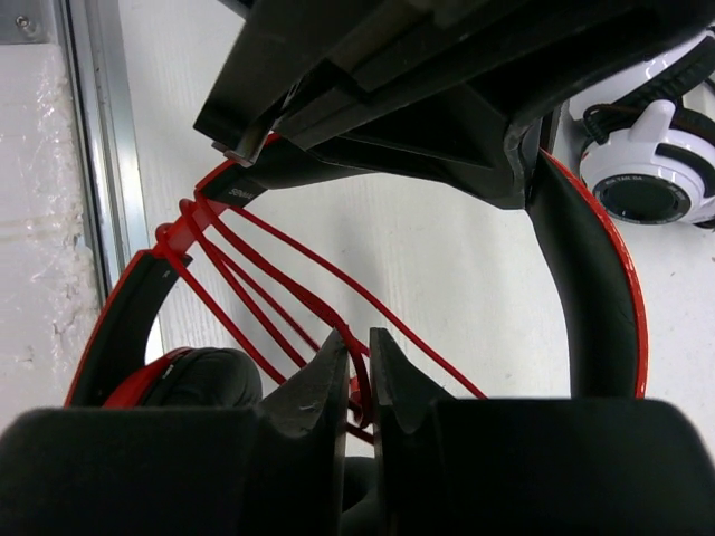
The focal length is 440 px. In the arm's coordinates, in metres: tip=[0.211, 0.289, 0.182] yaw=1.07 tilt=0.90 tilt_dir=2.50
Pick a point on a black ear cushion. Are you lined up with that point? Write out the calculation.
Black ear cushion: pixel (694, 67)
Going straight down, the gripper lands at: (317, 313)
Error right in the picture ≈ 0.246 m
Error up in the picture ≈ 0.164 m
Picture right, in the arm's axes = (cos(yaw), sin(yaw)) = (cos(1.07), sin(1.07)) = (0.480, 0.877)
Picture up, in the arm's axes = (-sin(yaw), cos(yaw)) = (-0.877, 0.480)
Move = error right * picture right + error up * picture up = 0.246 * (0.480, 0.877) + 0.164 * (-0.877, 0.480) = (-0.026, 0.294) m
New position = tip + move = (0.211, 0.289) + (-0.026, 0.294) = (0.185, 0.583) m
Length of the move = sqrt((-0.026)^2 + 0.294^2) = 0.295 m
Lined up (within 0.02 m)? 0.295 >= 0.02, so no
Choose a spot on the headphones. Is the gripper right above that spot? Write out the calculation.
Headphones: pixel (646, 166)
Going straight down, the gripper lands at: (317, 313)
Error right in the picture ≈ 0.224 m
Error up in the picture ≈ 0.101 m
Picture right, in the arm's axes = (cos(yaw), sin(yaw)) = (cos(1.07), sin(1.07)) = (0.480, 0.877)
Picture up, in the arm's axes = (-sin(yaw), cos(yaw)) = (-0.877, 0.480)
Move = error right * picture right + error up * picture up = 0.224 * (0.480, 0.877) + 0.101 * (-0.877, 0.480) = (0.019, 0.245) m
New position = tip + move = (0.211, 0.289) + (0.019, 0.245) = (0.230, 0.534) m
Length of the move = sqrt(0.019^2 + 0.245^2) = 0.246 m
Lined up (within 0.02 m)? 0.246 >= 0.02, so no
